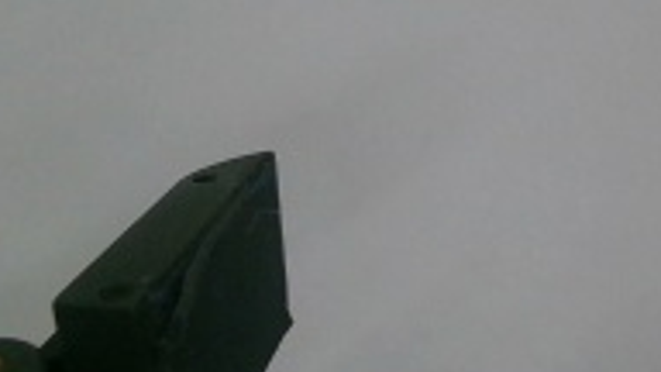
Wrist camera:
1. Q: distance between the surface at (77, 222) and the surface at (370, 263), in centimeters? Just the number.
7.1
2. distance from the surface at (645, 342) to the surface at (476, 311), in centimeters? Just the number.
5.2
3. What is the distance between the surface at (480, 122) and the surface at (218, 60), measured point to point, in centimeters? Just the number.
7.7
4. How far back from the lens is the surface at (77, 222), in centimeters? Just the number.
19.4
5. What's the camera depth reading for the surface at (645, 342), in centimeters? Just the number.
20.2
